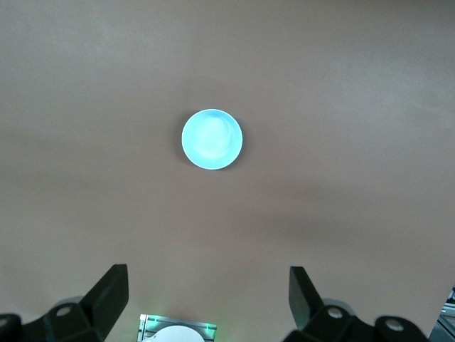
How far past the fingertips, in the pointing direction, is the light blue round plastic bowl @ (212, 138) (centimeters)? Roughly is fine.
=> 43 cm
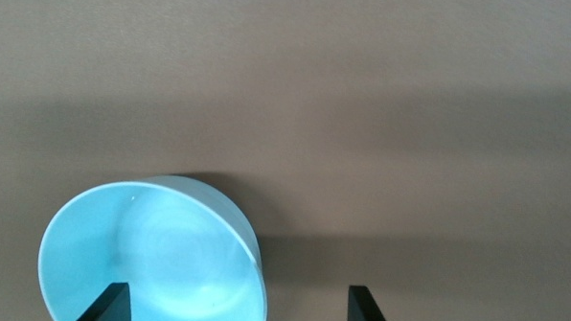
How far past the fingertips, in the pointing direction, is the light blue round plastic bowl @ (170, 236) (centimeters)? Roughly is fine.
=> 6 cm
